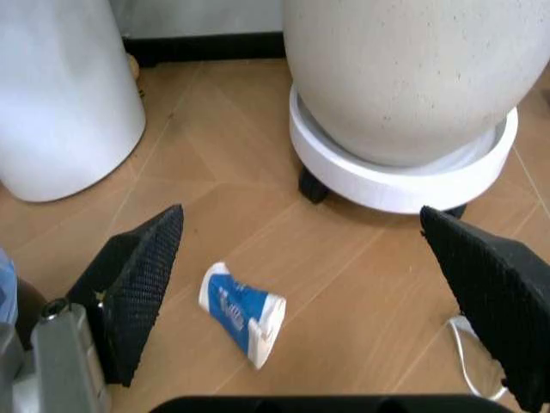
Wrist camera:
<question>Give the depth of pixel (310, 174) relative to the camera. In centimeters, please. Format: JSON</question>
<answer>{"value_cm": 55.3}</answer>
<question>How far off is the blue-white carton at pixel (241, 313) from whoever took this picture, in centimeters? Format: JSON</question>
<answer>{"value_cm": 38.4}</answer>
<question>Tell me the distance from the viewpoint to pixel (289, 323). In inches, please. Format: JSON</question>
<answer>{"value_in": 17.0}</answer>
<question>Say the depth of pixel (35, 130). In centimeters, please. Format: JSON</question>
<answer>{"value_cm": 54.2}</answer>
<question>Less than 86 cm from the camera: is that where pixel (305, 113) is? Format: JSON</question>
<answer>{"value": true}</answer>
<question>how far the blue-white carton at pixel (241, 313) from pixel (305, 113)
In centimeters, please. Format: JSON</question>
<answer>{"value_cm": 30.1}</answer>
